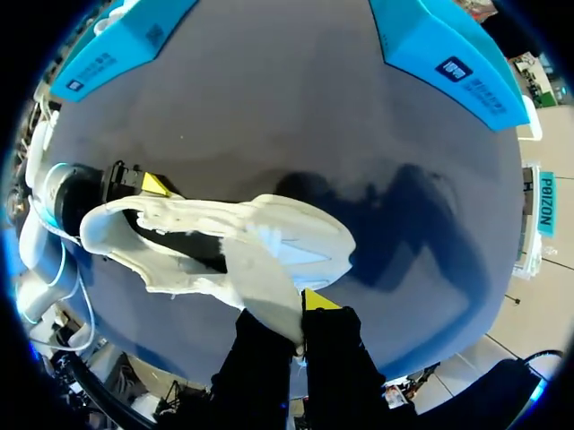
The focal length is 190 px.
**Question:** Compute the depth of the surface at (275,111) in camera coordinates.
**Answer:** About 20.5 centimetres.

**Question:** Need depth of the surface at (181,90) from the camera.
**Answer:** About 18.5 centimetres.

**Question:** How far would I have to move to get from the surface at (242,150) to the surface at (404,157) in a straight line?
**Answer:** About 21.8 centimetres.

**Question:** Compared with the surface at (425,357), is the surface at (355,110) farther from the camera?
**Answer:** No.

**Question:** how far is the surface at (275,111) from the surface at (355,110) in real life
**Answer:** About 10.5 centimetres.

**Question:** Camera-to-surface at (242,150) range?
**Answer:** About 20.8 centimetres.

**Question:** What's the range from the camera to the surface at (384,189)?
**Answer:** About 22.9 centimetres.

